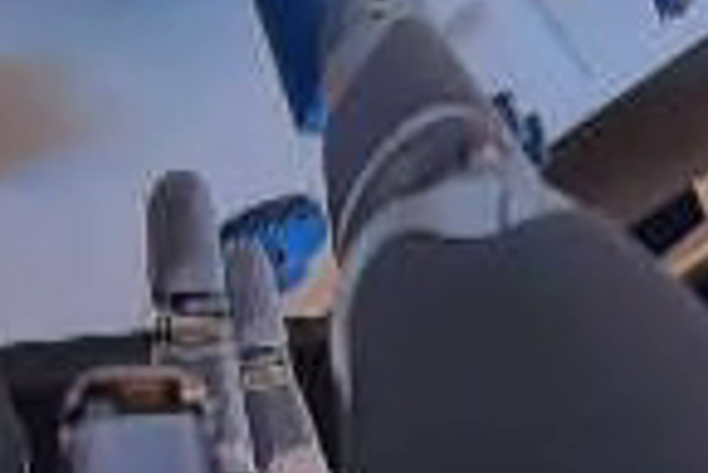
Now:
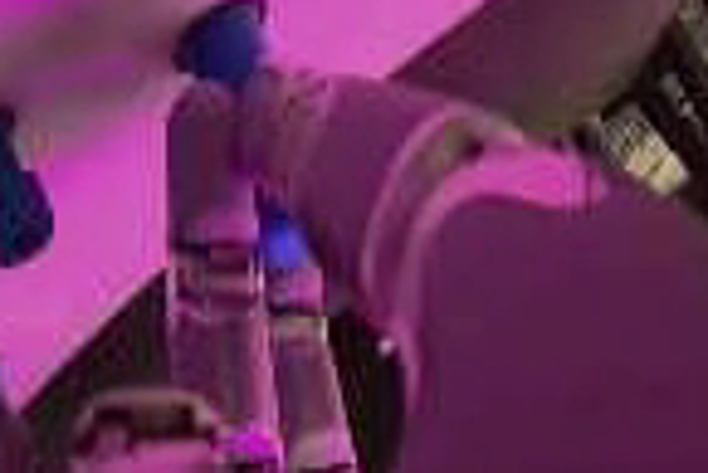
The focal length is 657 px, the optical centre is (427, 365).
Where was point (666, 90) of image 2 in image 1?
out of view
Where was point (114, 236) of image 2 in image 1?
[625, 55]
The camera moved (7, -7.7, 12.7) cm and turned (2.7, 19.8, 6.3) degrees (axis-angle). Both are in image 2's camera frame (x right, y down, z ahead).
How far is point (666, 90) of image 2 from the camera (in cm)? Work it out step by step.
In image 1: out of view, so can't triangulate
Estimated depth ≈ 62.7 cm
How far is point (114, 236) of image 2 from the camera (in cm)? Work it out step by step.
In image 1: (625, 55)
Lens distortion: too large to triangulate
Estimated depth ≈ 18.3 cm
